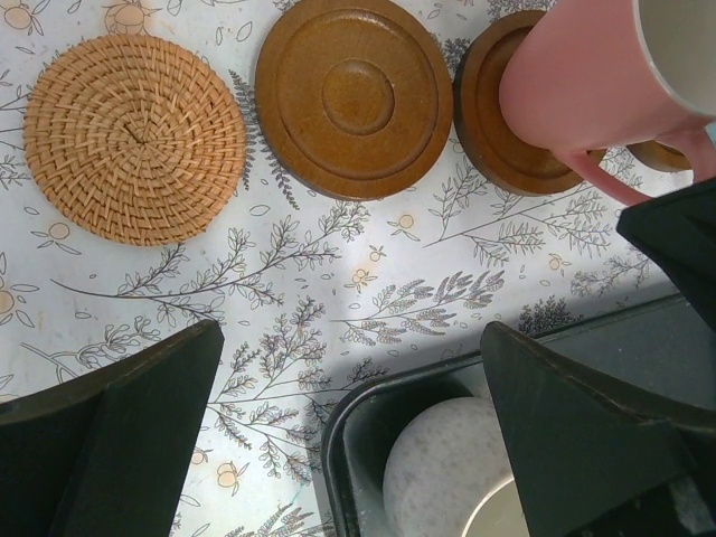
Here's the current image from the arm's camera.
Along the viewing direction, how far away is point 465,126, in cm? about 24.9 centimetres
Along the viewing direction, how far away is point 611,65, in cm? about 16.9 centimetres
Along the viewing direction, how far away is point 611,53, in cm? about 16.6 centimetres
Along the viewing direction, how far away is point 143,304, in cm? about 21.6 centimetres
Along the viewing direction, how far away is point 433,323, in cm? about 26.1 centimetres
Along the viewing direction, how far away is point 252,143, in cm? about 22.6 centimetres
